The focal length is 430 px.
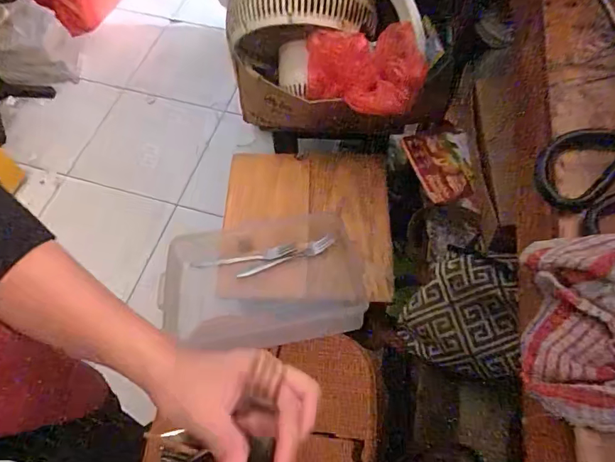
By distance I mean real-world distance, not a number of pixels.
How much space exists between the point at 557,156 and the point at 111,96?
159.7 cm

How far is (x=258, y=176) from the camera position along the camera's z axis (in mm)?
731

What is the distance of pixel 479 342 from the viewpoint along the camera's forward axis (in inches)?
22.46

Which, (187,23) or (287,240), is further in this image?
(187,23)

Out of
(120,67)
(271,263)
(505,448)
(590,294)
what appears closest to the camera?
(590,294)

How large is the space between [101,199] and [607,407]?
56.00 inches

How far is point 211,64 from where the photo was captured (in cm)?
154.4

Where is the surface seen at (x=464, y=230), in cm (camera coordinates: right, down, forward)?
(26.6, -0.1, 71.9)

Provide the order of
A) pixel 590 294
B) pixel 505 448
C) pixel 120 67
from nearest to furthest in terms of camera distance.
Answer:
1. pixel 590 294
2. pixel 505 448
3. pixel 120 67

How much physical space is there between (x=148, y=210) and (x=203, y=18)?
0.83 meters

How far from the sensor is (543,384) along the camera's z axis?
23.1 centimetres

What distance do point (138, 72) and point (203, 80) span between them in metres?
0.25

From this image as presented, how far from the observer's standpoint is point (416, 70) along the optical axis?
24.61 inches

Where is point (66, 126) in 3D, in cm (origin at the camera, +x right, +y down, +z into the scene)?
(-88.1, -38.3, 155.5)

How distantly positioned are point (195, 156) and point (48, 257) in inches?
53.38

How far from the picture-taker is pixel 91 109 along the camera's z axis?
1558 mm

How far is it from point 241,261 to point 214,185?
0.98m

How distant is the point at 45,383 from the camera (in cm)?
36.1

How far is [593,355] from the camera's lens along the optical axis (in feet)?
0.75

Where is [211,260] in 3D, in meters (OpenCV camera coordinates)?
(-0.156, 0.048, 0.691)

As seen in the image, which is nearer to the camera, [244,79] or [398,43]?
[398,43]

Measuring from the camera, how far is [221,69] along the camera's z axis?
4.994 ft

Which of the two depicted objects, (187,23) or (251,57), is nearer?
(251,57)
